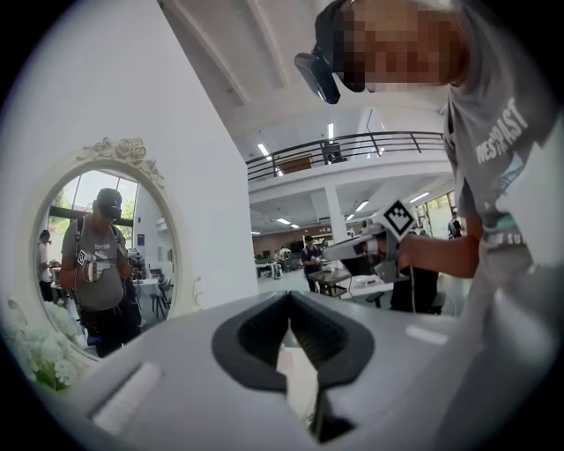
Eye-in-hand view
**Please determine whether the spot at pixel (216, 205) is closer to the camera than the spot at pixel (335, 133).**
Yes.

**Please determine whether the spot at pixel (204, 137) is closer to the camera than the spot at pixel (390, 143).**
Yes.

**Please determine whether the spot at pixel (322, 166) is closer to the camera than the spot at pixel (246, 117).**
Yes.

